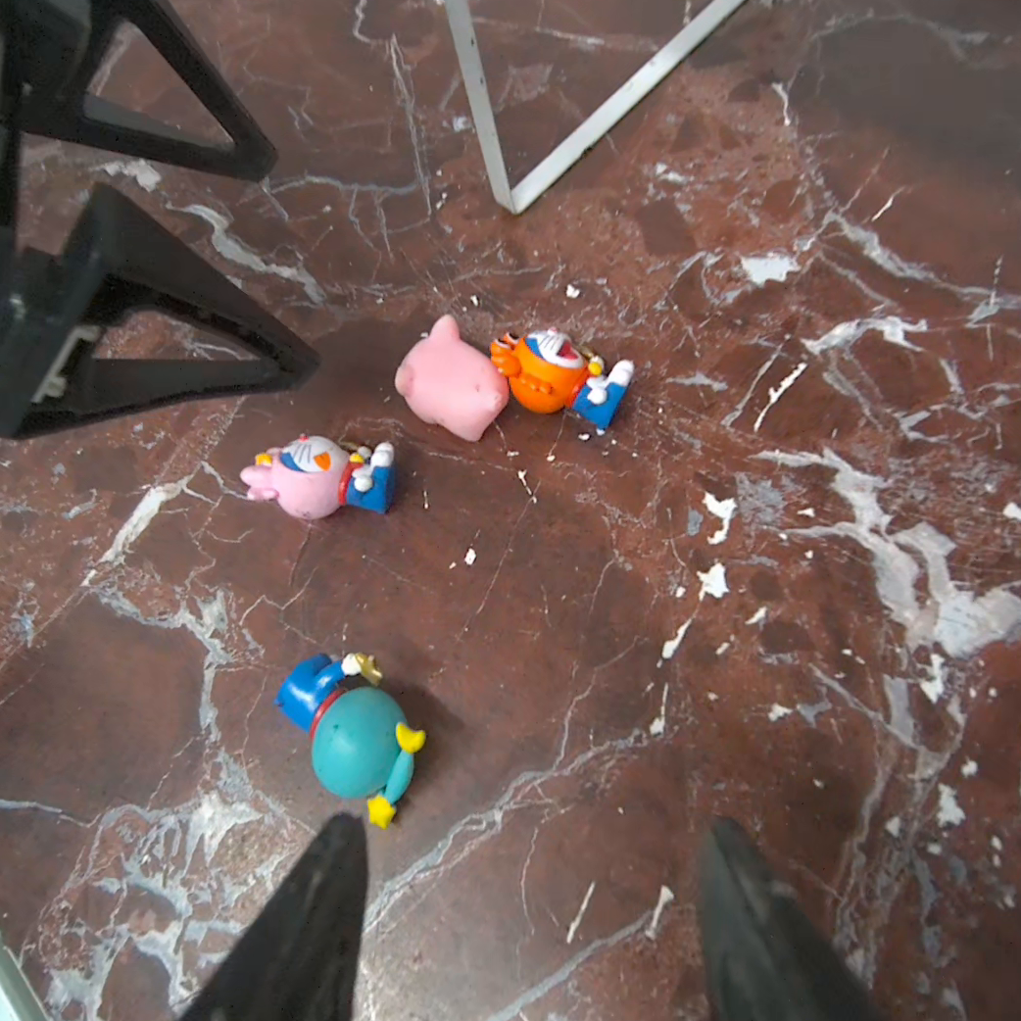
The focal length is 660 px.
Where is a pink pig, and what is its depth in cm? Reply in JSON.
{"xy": [452, 383], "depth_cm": 24.0}
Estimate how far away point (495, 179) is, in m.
0.290
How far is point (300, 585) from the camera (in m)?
0.245
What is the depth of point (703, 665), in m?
0.206
